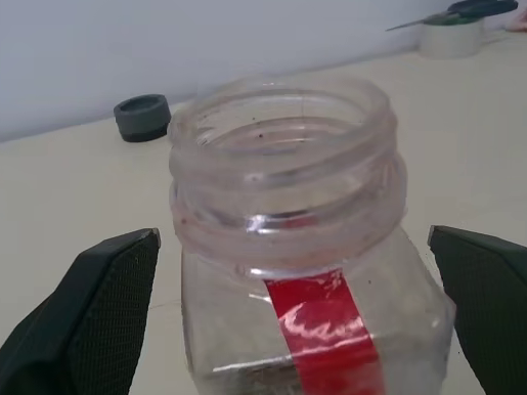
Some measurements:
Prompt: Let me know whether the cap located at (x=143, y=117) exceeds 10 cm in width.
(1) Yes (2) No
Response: 2

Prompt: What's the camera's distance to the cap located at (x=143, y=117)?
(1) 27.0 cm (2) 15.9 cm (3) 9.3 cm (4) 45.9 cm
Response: 4

